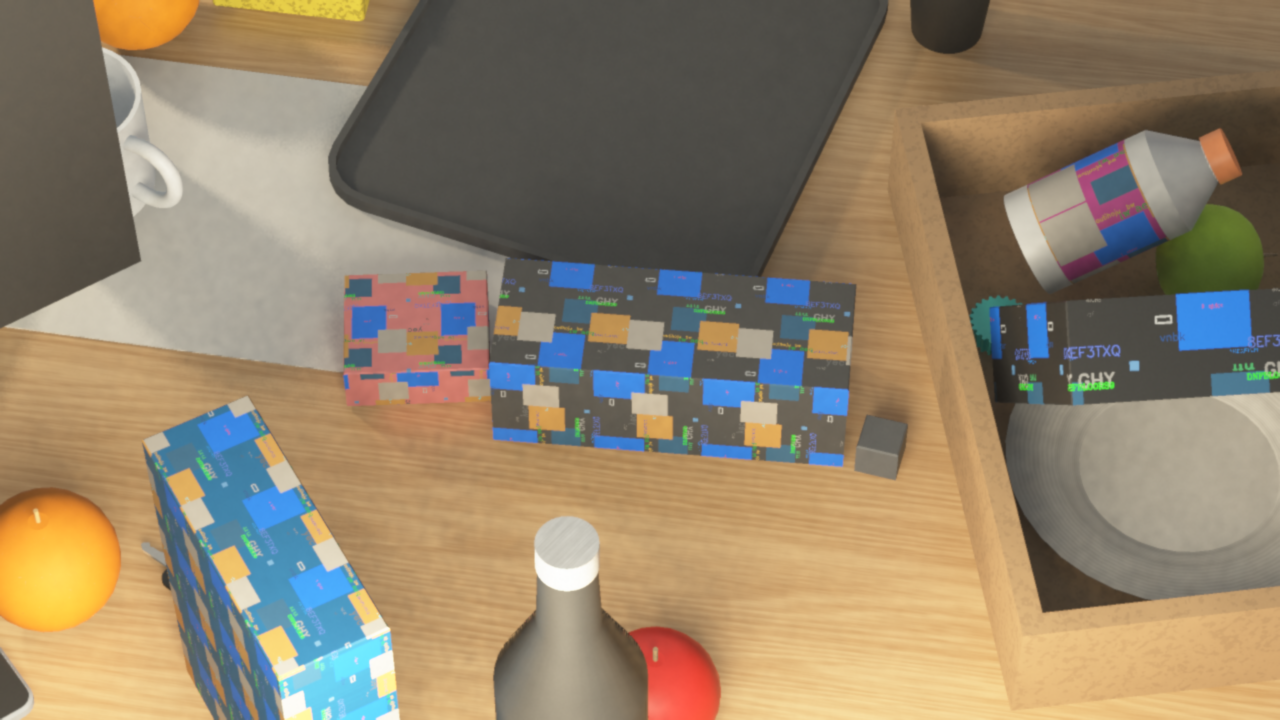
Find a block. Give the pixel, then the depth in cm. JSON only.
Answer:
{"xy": [881, 447], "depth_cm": 192.8}

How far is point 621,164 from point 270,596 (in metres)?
0.537

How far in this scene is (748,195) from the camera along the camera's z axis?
2071mm

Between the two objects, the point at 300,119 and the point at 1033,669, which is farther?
the point at 300,119

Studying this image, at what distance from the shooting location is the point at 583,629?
1.585 metres

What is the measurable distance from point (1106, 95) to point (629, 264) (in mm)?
305

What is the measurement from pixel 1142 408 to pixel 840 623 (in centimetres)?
23.3

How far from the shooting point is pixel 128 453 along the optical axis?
1.955 m

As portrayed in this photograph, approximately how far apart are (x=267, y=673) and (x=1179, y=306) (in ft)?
1.728

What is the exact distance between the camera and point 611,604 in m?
1.892

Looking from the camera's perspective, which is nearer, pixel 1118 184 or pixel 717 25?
pixel 1118 184

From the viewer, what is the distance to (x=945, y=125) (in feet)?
6.620

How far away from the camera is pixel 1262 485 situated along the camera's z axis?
1934 mm

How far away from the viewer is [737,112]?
6.931ft

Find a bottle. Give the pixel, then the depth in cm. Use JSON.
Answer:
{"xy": [1116, 203], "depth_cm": 193.8}

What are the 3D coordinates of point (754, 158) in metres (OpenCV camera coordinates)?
(0.071, -0.125, 2.089)

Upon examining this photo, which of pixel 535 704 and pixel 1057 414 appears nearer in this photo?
pixel 535 704

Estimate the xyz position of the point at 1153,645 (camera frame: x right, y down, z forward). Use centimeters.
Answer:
(27.7, 15.4, 181.5)

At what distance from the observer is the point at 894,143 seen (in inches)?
80.10
